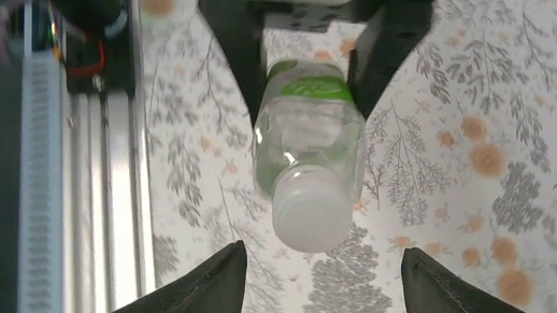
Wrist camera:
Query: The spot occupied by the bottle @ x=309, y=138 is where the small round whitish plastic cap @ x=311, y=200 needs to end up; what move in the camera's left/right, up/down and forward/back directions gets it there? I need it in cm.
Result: Left 0.2 cm, up 2.9 cm, forward 2.8 cm.
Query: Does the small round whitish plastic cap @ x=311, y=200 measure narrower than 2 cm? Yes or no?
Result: No.
